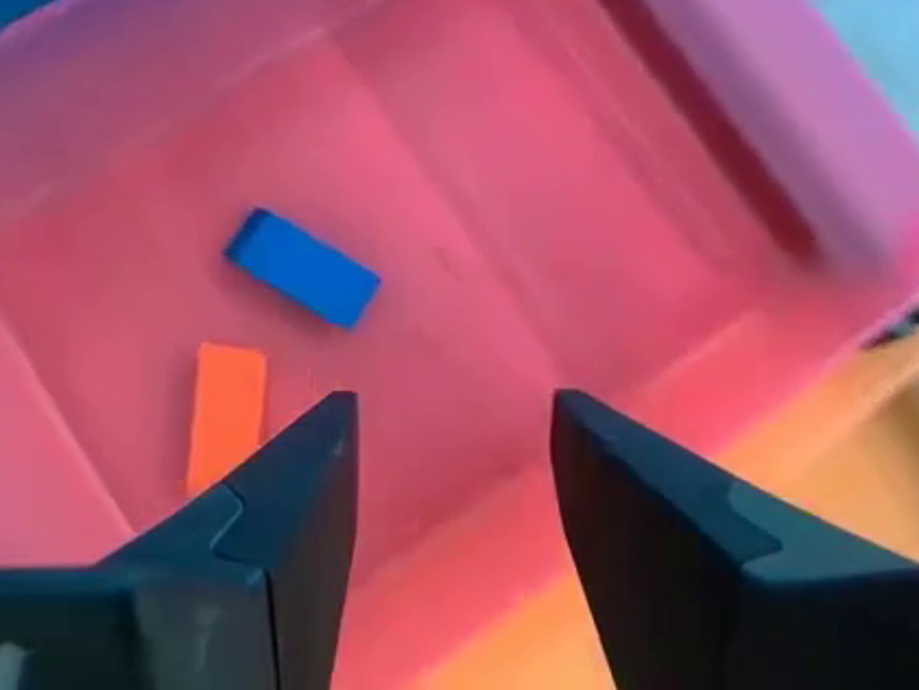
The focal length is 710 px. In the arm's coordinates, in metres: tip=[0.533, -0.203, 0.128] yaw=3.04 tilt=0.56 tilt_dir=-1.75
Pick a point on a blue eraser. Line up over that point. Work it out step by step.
Blue eraser: pixel (304, 263)
Spot straight below the gripper: (410, 431)
Gap right in the picture ≈ -0.036 m
Gap up in the picture ≈ 0.053 m
Picture right, in the arm's axes = (cos(yaw), sin(yaw)) = (cos(3.04), sin(3.04)) = (-0.995, 0.101)
Picture up, in the arm's axes = (-sin(yaw), cos(yaw)) = (-0.101, -0.995)
Move = gap right * picture right + gap up * picture up = -0.036 * (-0.995, 0.101) + 0.053 * (-0.101, -0.995) = (0.030, -0.056) m
Goal = tip + move = (0.533, -0.203) + (0.030, -0.056) = (0.563, -0.259) m
Length of the move = sqrt(0.030^2 + (-0.056)^2) = 0.064 m
Lined up already (within 0.02 m)? 0.064 >= 0.02, so no
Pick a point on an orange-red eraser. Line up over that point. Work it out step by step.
Orange-red eraser: pixel (228, 407)
Spot straight below the gripper: (410, 431)
Gap right in the picture ≈ -0.058 m
Gap up in the picture ≈ 0.006 m
Picture right, in the arm's axes = (cos(yaw), sin(yaw)) = (cos(3.04), sin(3.04)) = (-0.995, 0.101)
Picture up, in the arm's axes = (-sin(yaw), cos(yaw)) = (-0.101, -0.995)
Move = gap right * picture right + gap up * picture up = -0.058 * (-0.995, 0.101) + 0.006 * (-0.101, -0.995) = (0.057, -0.012) m
Goal = tip + move = (0.533, -0.203) + (0.057, -0.012) = (0.590, -0.215) m
Length of the move = sqrt(0.057^2 + (-0.012)^2) = 0.058 m
Lined up already (within 0.02 m)? 0.058 >= 0.02, so no
